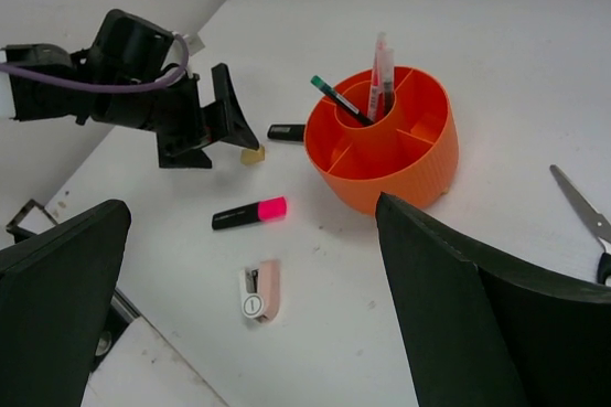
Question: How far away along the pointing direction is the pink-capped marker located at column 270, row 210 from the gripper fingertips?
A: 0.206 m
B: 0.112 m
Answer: A

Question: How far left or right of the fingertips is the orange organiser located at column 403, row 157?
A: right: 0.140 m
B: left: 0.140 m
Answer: A

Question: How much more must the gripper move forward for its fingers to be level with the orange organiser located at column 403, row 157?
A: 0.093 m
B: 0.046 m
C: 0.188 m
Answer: C

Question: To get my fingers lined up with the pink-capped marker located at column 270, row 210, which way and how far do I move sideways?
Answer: right: 0.011 m

